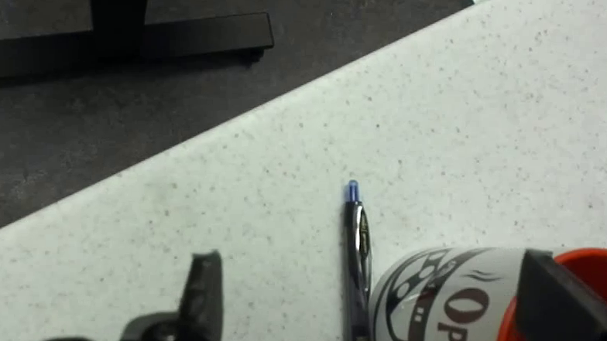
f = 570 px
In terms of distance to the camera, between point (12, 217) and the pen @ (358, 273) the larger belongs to point (12, 217).
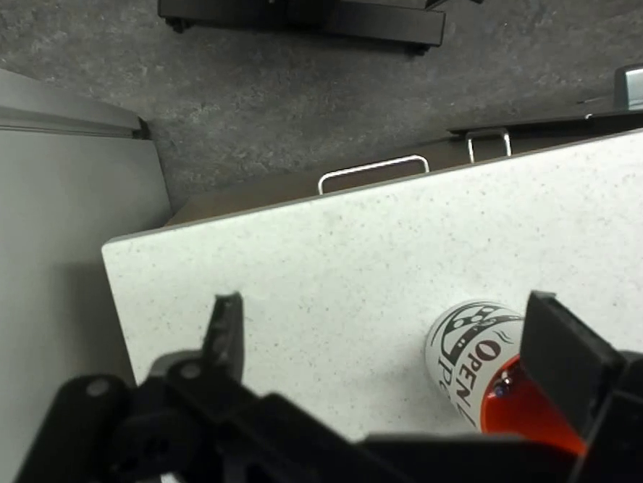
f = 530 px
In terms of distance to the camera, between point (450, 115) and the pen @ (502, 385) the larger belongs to point (450, 115).
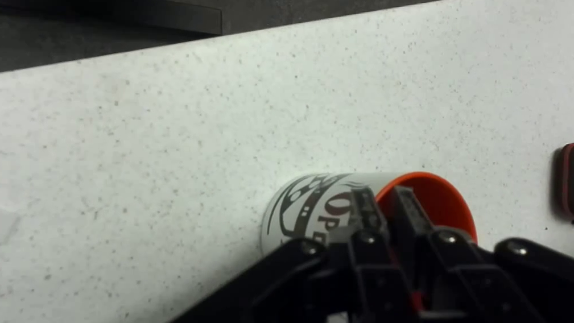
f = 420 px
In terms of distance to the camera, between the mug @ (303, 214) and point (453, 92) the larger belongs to point (453, 92).
